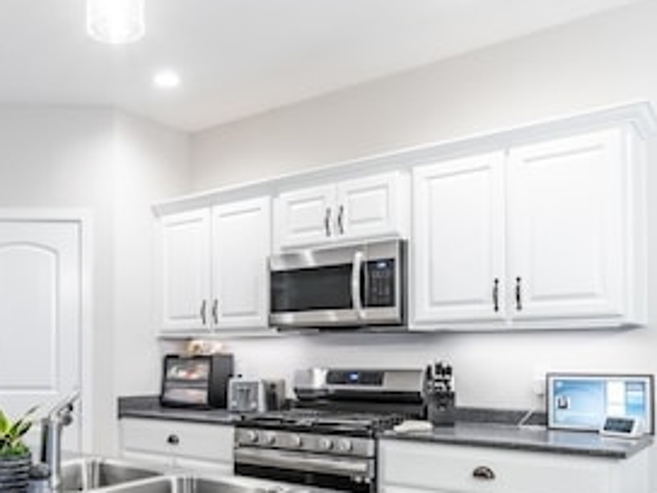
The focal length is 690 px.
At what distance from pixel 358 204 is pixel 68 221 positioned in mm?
1825

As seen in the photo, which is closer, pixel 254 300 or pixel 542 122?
pixel 542 122

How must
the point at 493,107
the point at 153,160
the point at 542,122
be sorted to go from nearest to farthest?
the point at 542,122, the point at 493,107, the point at 153,160

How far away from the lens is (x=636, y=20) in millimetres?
3563

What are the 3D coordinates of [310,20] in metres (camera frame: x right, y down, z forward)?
(-0.12, -1.05, 3.52)

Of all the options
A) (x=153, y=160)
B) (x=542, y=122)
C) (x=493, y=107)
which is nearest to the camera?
(x=542, y=122)

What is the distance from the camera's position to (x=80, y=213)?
4232 mm

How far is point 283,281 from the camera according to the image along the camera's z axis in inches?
155

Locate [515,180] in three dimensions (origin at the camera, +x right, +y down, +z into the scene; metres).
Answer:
(0.79, -0.27, 3.34)

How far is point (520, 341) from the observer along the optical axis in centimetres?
354

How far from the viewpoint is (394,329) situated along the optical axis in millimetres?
3639

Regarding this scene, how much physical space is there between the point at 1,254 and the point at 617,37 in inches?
137

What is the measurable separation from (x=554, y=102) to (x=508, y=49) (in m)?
0.39

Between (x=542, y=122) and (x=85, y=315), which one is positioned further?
(x=85, y=315)

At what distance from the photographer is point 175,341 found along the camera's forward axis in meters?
4.60

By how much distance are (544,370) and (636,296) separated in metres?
0.55

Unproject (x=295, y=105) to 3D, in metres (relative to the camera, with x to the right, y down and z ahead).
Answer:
(-0.24, -0.86, 4.58)

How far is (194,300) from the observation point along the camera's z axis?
14.1 ft

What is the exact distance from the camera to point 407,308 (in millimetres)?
3553

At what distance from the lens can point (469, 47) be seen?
154 inches

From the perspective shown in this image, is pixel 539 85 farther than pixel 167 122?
No

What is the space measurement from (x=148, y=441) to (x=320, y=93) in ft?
7.68

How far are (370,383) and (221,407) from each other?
1.03m
